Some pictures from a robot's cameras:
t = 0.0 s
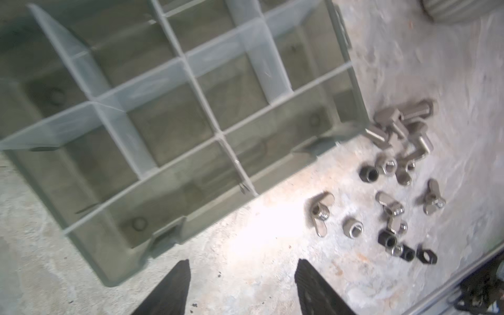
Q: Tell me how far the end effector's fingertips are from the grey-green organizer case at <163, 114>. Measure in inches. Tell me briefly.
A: Roughly 6.6 inches.
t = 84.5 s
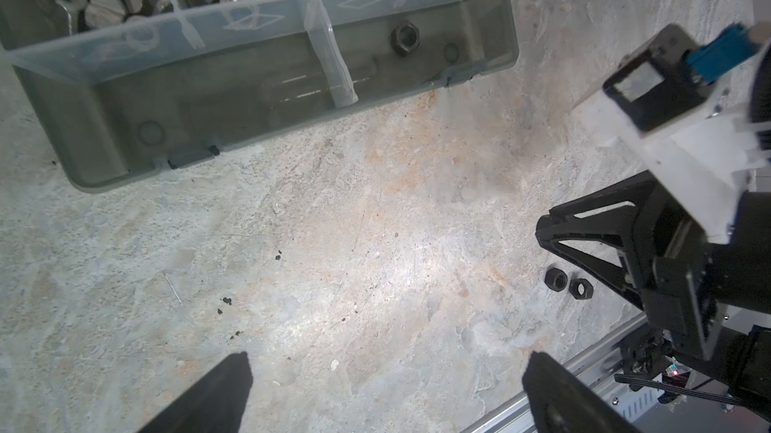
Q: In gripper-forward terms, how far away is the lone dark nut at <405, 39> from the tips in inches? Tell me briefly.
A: 8.5 inches in the pointing direction.
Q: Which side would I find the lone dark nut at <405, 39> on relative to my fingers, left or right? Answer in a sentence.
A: For the lone dark nut at <405, 39>, it's right.
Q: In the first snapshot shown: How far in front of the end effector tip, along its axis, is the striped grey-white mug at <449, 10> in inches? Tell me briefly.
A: Roughly 9.3 inches.
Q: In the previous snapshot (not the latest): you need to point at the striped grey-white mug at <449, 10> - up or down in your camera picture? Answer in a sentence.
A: Move up in the image.
